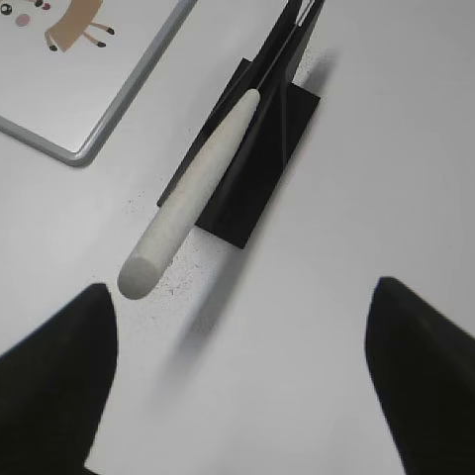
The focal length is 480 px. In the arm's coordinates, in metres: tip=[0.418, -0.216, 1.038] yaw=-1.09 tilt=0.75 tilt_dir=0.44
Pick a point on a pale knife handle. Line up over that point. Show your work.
Pale knife handle: at (152, 254)
Where the gripper would land: (227, 361)
Gap right in the picture ≈ -0.038 m
Gap up in the picture ≈ 0.042 m
Picture right, in the arm's axes = (cos(yaw), sin(yaw)) = (cos(-1.09), sin(-1.09)) = (0.462, -0.887)
Picture up, in the arm's axes = (-sin(yaw), cos(yaw)) = (0.887, 0.462)
Move = gap right * picture right + gap up * picture up = -0.038 * (0.462, -0.887) + 0.042 * (0.887, 0.462) = (0.020, 0.053) m
Target = tip + move = (0.418, -0.216) + (0.020, 0.053) = (0.438, -0.163) m
Length of the move = sqrt(0.020^2 + 0.053^2) = 0.057 m
Already lined up (within 0.02 m)? 0.057 >= 0.02, so no
